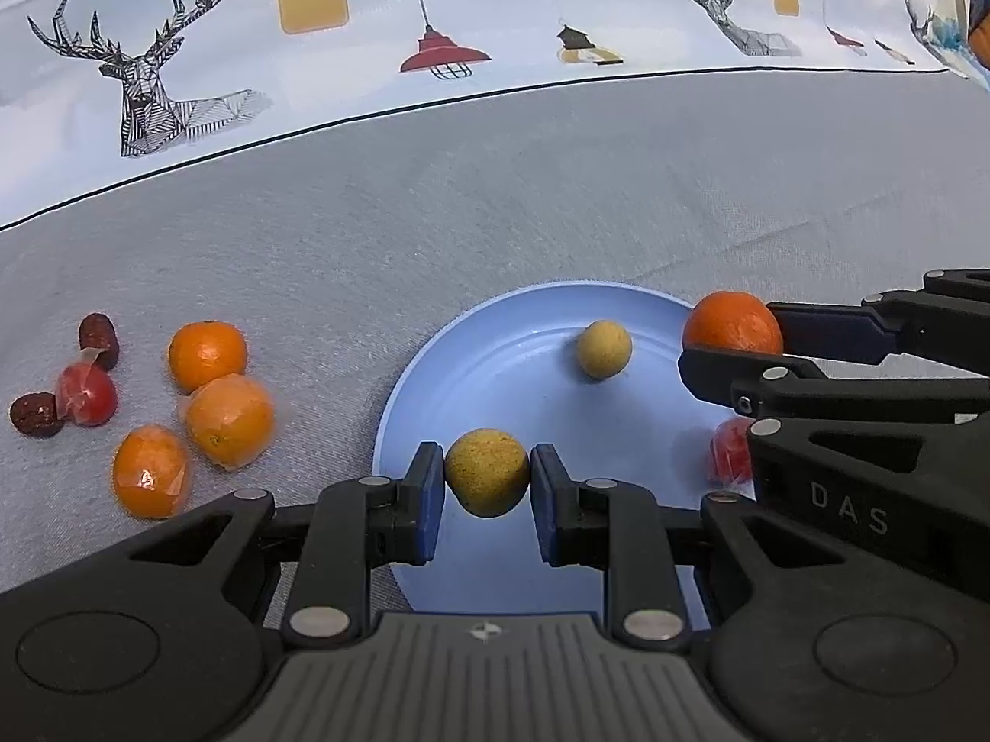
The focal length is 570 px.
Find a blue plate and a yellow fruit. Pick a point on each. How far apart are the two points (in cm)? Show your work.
Blue plate: pixel (430, 374), depth: about 24.6 cm
Yellow fruit: pixel (485, 472), depth: about 14.9 cm
Difference across the image: about 3.0 cm
Depth difference = 24.6 - 14.9 = 9.7 cm
Straight-line distance = sqrt(difference across the image^2 + depth difference^2) = sqrt(3.0^2 + 9.7^2) = 10.2 cm
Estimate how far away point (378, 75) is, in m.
0.434
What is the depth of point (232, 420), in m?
0.210
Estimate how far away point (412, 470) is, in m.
0.131
